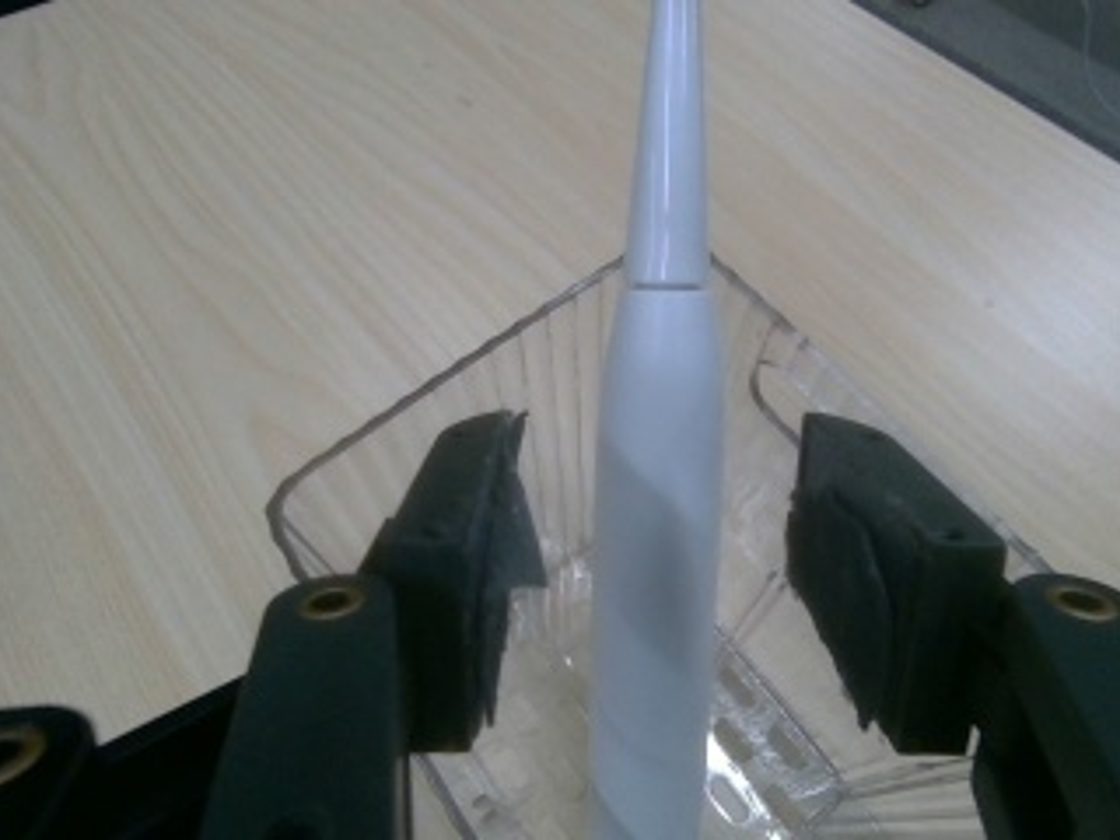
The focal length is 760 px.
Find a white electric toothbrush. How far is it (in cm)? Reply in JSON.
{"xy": [656, 495], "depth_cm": 12.5}
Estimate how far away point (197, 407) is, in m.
0.26
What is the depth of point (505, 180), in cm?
31.7
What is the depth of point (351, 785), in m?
0.05
